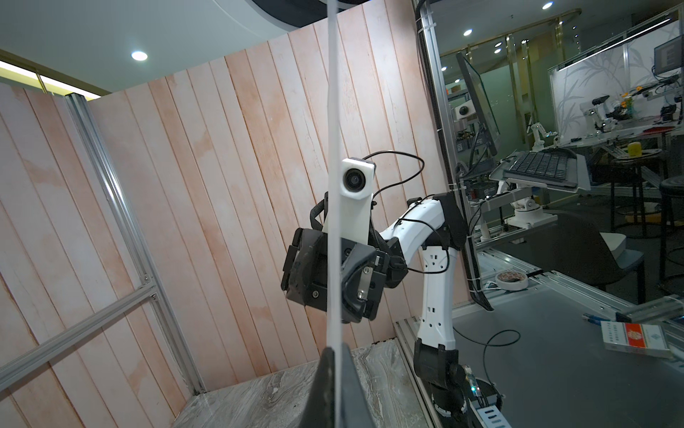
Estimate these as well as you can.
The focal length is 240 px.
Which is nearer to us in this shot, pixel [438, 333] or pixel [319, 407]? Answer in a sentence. Looking at pixel [438, 333] and pixel [319, 407], what sits nearer the lens is pixel [319, 407].
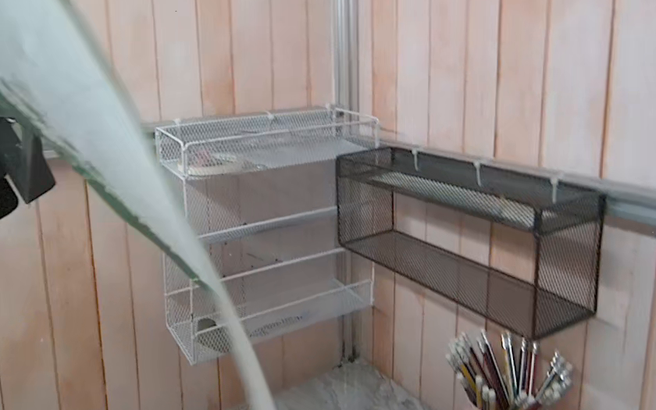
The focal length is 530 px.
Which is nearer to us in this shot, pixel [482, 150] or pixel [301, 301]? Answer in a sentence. Looking at pixel [482, 150] and pixel [301, 301], what sits nearer the lens is pixel [482, 150].
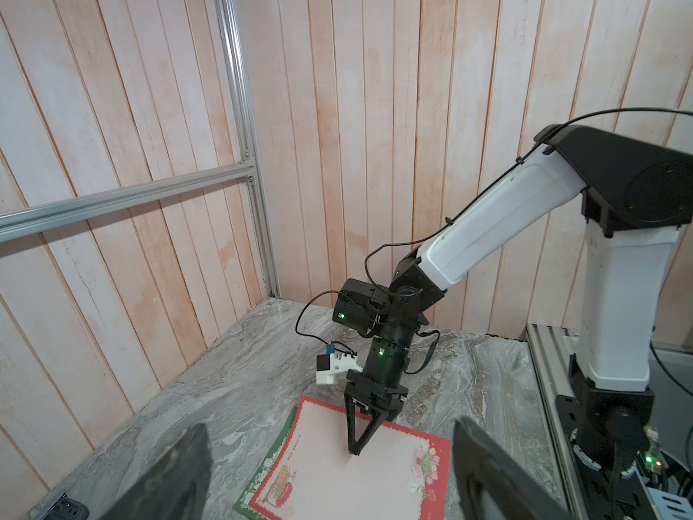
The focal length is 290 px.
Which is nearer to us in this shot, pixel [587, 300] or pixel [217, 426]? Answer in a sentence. Looking at pixel [587, 300] and pixel [217, 426], what sits nearer the lens is pixel [587, 300].
